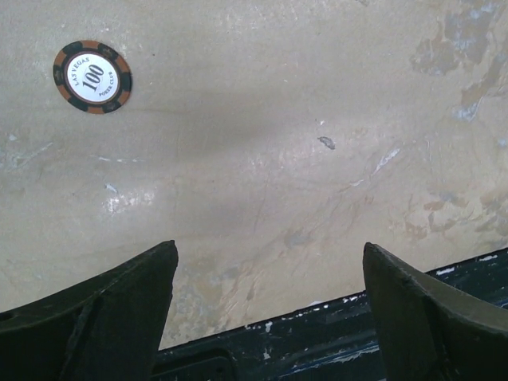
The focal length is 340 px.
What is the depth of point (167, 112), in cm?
21.1
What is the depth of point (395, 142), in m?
0.254
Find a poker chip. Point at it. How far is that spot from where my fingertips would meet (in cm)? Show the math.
Where the fingertips would meet: pixel (269, 249), depth ≈ 14.8 cm
Poker chip: pixel (92, 70), depth ≈ 19.1 cm
Ahead = object depth - fingertip depth = 19.1 - 14.8 = 4.3 cm
Right of the fingertips ≈ -10.2 cm
Down from the fingertips ≈ -9.3 cm
Straight-line distance = √(ahead² + right² + down²) = √(4.3² + (-10.2)² + (-9.3)²) = 14.5 cm
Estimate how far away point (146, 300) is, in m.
0.112
